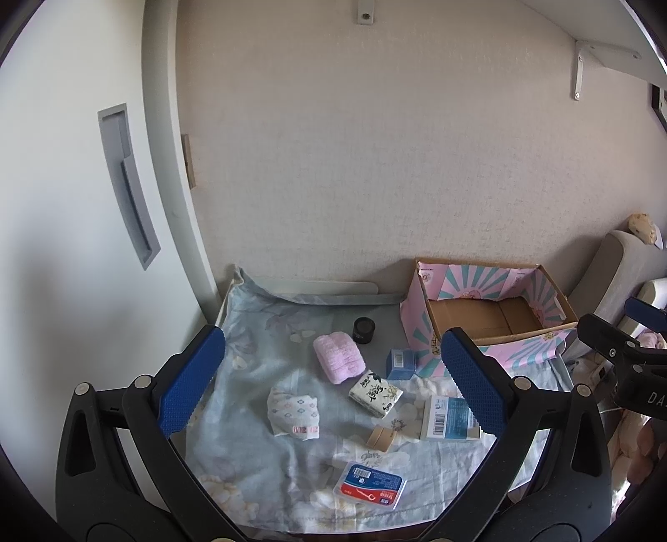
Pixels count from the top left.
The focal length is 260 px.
I want to know how far the tissue pack located at (375, 394) is from the black jar located at (364, 330). In cm, please.

12.0

Between the pink towel roll located at (337, 358) and the small blue box located at (401, 364), how far is it, in cm?

10.0

will need to grip the pink towel roll located at (337, 358), how wide is it
In cm, please.

6.5

From the camera, how far is the pink towel roll located at (337, 358), in cm?

37.7

What's the range from the camera to the tissue pack located at (375, 394), in cm?

34.9

Which one is deeper in the image, the black jar located at (364, 330) or the tan round tin located at (382, 437)?

black jar

